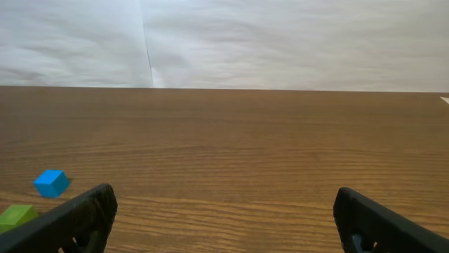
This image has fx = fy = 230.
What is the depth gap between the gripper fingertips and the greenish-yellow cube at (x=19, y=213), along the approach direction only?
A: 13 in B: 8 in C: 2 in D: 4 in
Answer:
D: 4 in
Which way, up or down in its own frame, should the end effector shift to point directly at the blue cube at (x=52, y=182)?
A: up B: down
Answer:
B: down
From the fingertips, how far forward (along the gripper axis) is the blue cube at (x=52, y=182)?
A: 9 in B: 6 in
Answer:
B: 6 in
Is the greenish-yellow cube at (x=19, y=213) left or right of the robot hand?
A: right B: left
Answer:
B: left
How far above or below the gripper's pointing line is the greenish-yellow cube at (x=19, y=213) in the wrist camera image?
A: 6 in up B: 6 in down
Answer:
B: 6 in down
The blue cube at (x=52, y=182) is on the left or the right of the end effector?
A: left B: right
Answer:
A: left
